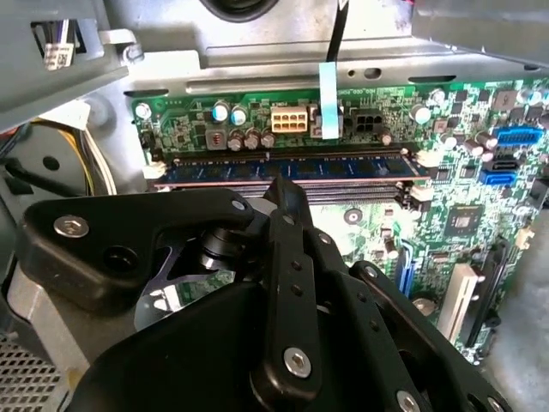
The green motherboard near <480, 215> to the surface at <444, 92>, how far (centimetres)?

8.8 centimetres

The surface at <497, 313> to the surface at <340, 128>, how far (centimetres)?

20.4 centimetres

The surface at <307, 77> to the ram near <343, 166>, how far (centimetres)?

5.3 centimetres

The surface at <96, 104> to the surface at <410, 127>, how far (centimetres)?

17.9 centimetres

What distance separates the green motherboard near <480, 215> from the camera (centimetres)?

21.7 centimetres

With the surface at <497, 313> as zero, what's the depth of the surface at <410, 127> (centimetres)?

-7.3 centimetres

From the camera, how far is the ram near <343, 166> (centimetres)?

17.5 centimetres

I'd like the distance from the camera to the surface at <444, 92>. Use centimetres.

17.9 centimetres

